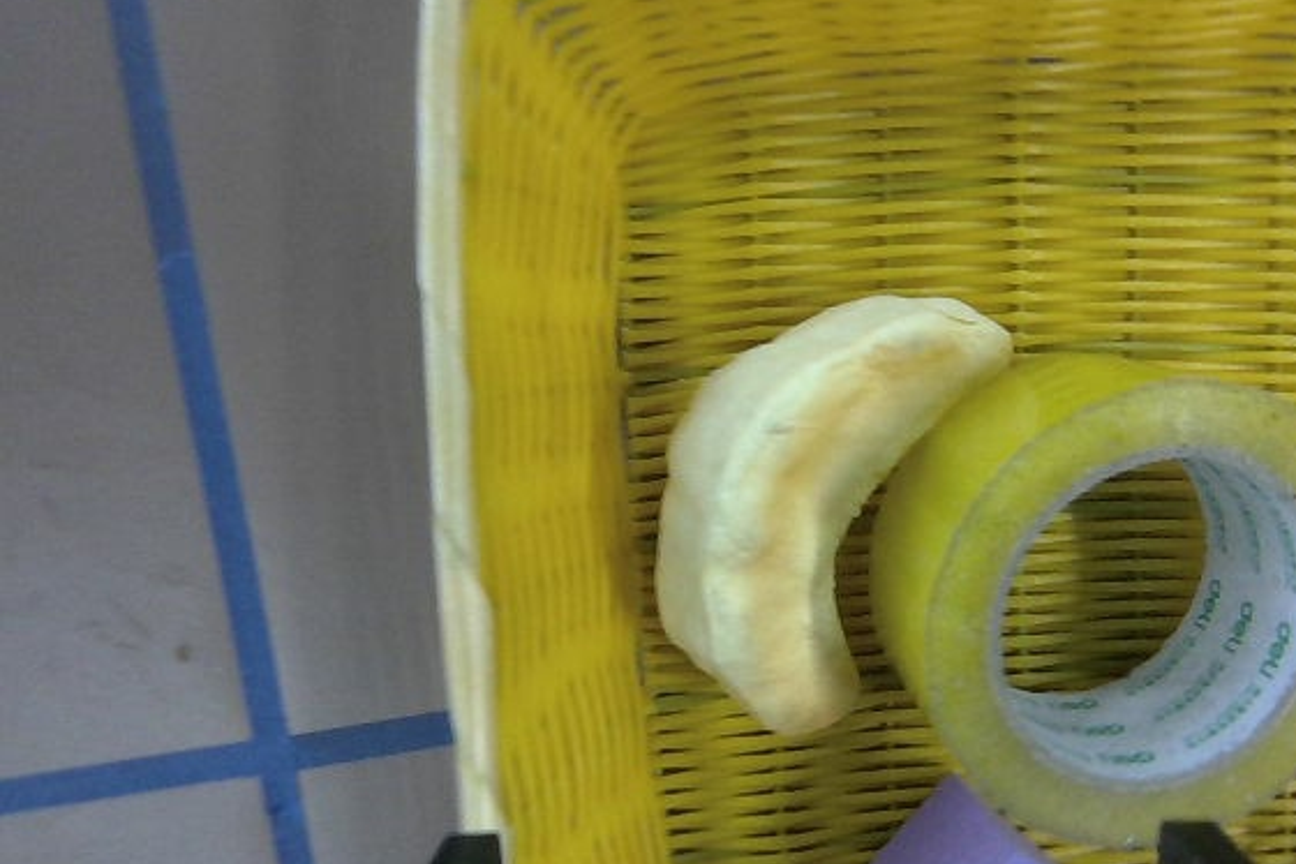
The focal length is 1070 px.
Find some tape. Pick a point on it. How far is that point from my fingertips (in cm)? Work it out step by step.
Where the fingertips would meet: pixel (822, 851), depth: about 16.0 cm
Tape: pixel (1197, 735), depth: about 26.4 cm
Ahead = object depth - fingertip depth = 26.4 - 16.0 = 10.4 cm
Right of the fingertips: about 10.0 cm
Down from the fingertips: about 0.9 cm
Total distance = sqrt(ahead^2 + right^2 + down^2) = sqrt(10.4^2 + 10.0^2 + 0.9^2) = 14.5 cm
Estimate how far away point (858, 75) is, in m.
0.278
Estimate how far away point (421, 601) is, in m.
0.293
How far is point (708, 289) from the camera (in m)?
0.285
